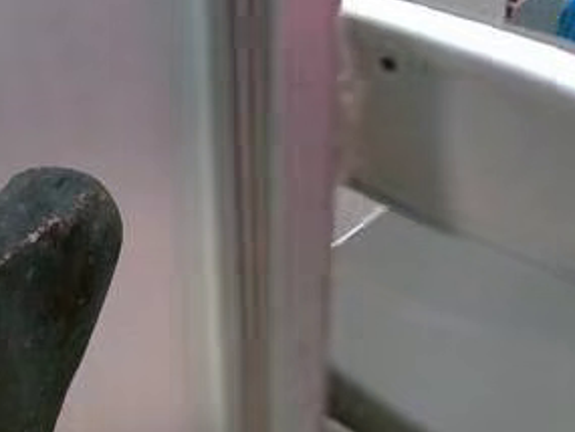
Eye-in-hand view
nearer the camera, point (269, 414) or point (188, 146): point (188, 146)
less depth (point (235, 374) vs point (1, 388)): point (1, 388)
farther of point (77, 317) and point (235, 168): point (235, 168)
